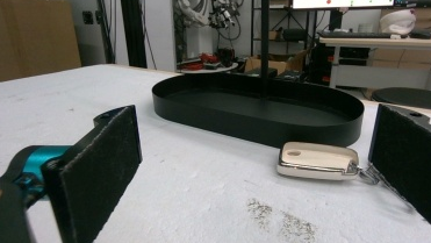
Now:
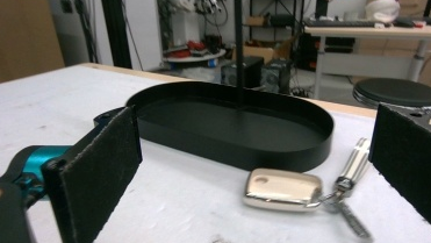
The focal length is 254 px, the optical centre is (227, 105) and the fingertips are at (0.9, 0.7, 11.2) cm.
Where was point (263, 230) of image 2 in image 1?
[299, 196]
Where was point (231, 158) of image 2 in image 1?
[260, 136]
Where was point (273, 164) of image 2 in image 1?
[304, 140]
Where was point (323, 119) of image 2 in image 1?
[351, 105]
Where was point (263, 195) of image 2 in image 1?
[298, 164]
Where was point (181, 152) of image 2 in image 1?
[208, 132]
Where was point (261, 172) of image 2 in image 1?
[293, 146]
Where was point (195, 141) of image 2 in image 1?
[224, 119]
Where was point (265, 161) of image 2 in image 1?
[296, 137]
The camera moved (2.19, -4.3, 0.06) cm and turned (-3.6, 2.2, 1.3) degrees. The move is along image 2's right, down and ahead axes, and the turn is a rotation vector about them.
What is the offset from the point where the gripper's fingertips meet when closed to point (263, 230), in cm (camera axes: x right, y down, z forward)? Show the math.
Match in image 1: (299, 196)
Lens distortion: small
Without the rotation = (299, 196) rotated by (3.6, -2.2, -1.3) degrees = (289, 176)
Parallax in y = 176 - 230 = -54 px
Pixels from centre = 176 - 105 = 71 px
Depth = (focal length * move down - pixels from centre * move ahead) / parallax = (254 * (-4.3) - 71 * 0.06) / (-54) = (-1092.2 - 4.26) / (-54) = -1096.46 / (-54) = 20.3 cm
Right of the camera ~ 2.9 cm
Down from the camera ~ 10.2 cm
From the fingertips = (right, down, depth) - fingertips = (2.9, 10.2, 20.3) - (0.9, 0.7, 11.2) = (2.0, 9.5, 9.1) cm
Is that point where the fingertips would close? no
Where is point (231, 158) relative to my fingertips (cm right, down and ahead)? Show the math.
Match in image 1: (260, 136)
Lens distortion: small
Without the rotation = (260, 136) rotated by (3.6, -2.2, -1.3) degrees = (250, 119)
Parallax in y = 119 - 158 = -39 px
Pixels from centre = 119 - 105 = 14 px
Depth = (focal length * move down - pixels from centre * move ahead) / parallax = (254 * (-4.3) - 14 * 0.06) / (-39) = (-1092.2 - 0.84) / (-39) = -1093.04 / (-39) = 28.0 cm
Right of the camera = (x - centre x) * depth / focal length = (231 - 227) * 28.0 / 254 = 0.4 cm
Down from the camera = (y - centre y) * depth / focal length = (158 - 105) * 28.0 / 254 = 5.8 cm
From the fingertips = (right, down, depth) - fingertips = (0.4, 5.8, 28.0) - (0.9, 0.7, 11.2) = (-0.5, 5.1, 16.8) cm
Is that point where the fingertips would close? no
